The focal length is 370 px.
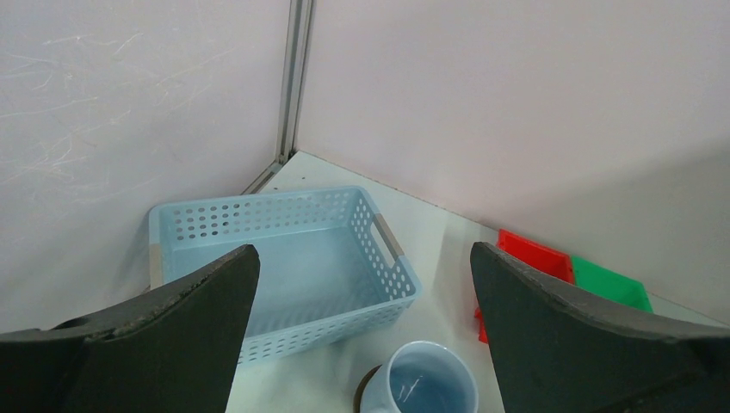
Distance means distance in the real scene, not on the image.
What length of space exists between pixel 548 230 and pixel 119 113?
68.8 cm

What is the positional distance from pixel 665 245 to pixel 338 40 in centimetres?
66.8

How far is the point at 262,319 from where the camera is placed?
18.67 inches

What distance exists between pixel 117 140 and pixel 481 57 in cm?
49.9

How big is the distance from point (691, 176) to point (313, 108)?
0.637 m

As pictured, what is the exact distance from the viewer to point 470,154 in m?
0.662

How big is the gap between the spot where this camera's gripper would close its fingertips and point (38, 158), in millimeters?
313

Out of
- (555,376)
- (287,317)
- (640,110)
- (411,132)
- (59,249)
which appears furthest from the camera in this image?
(411,132)

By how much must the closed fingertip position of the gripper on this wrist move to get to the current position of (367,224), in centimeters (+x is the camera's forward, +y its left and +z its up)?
(42.1, -0.1, -0.8)

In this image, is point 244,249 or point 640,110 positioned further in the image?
point 640,110

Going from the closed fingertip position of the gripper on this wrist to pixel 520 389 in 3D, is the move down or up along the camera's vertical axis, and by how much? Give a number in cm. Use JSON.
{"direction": "down", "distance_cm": 3.2}

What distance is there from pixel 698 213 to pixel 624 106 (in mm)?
231

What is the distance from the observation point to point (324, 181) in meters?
0.716

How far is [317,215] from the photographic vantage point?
59.4 centimetres

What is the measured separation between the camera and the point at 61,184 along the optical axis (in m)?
0.327

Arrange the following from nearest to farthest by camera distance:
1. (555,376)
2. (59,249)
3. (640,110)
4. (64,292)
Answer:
(555,376)
(59,249)
(64,292)
(640,110)

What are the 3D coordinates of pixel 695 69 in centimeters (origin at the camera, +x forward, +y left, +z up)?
(49.5, -44.1, 18.6)

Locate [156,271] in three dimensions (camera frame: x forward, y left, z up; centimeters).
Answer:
(39.9, 23.0, -7.0)

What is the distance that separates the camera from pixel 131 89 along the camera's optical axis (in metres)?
0.361

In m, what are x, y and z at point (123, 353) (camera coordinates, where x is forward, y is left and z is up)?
(0.068, 0.045, -0.027)

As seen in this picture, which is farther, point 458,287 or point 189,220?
point 458,287

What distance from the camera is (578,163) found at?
61.0 cm

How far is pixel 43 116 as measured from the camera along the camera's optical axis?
29.1 cm

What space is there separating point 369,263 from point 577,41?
0.437 metres

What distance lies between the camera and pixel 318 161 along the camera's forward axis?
75.7 centimetres

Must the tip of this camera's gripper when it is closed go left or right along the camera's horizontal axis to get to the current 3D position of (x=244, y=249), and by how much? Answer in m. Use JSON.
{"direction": "left", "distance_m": 0.044}

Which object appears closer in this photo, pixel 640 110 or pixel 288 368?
pixel 288 368
